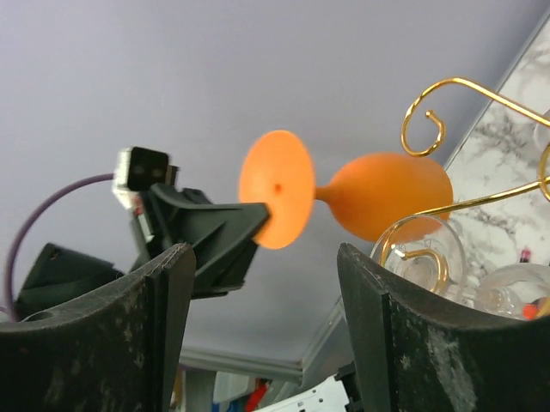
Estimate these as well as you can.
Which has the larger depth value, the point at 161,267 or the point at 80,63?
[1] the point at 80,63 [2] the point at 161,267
1
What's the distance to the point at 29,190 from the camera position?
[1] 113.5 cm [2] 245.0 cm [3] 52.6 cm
3
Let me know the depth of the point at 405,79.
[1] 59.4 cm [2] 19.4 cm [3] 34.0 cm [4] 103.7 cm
1
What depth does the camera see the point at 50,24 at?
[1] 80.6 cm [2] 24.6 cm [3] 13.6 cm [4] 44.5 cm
4
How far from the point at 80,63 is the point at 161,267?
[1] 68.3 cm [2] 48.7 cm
2
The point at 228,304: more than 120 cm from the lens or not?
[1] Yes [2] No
2
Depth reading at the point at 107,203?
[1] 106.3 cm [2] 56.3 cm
2
